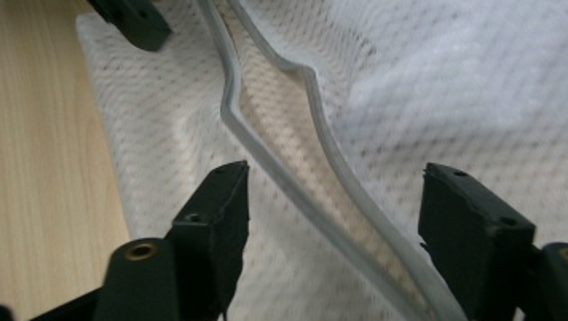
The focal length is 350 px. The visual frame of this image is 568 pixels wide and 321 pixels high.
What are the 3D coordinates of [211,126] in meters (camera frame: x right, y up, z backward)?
(-0.037, 0.017, -0.179)

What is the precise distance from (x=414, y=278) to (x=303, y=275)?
44mm

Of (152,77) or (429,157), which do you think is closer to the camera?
(429,157)

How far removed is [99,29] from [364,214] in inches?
7.77

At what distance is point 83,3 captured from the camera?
25.3 cm

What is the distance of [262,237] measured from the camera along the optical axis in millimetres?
144

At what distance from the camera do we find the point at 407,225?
128 mm

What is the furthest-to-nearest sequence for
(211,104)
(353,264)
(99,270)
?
1. (211,104)
2. (99,270)
3. (353,264)

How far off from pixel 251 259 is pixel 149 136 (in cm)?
8.8

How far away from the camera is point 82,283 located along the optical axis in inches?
6.02

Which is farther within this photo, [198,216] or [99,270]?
[99,270]

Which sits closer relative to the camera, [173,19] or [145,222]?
[145,222]

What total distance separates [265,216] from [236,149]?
3.9cm

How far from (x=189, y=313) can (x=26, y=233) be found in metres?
0.14

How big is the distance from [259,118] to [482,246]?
0.418ft

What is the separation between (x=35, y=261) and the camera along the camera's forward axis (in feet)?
0.53

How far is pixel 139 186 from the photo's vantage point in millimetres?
169

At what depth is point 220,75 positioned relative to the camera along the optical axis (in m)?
0.20

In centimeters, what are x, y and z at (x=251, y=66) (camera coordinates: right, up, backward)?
(-1.8, 5.2, -19.3)

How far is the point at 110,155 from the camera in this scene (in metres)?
0.18

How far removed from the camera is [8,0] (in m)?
0.27

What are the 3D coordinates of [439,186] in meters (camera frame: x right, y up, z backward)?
(0.041, -0.007, -0.088)

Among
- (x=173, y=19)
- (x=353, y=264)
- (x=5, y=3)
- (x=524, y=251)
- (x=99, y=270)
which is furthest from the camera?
(x=5, y=3)
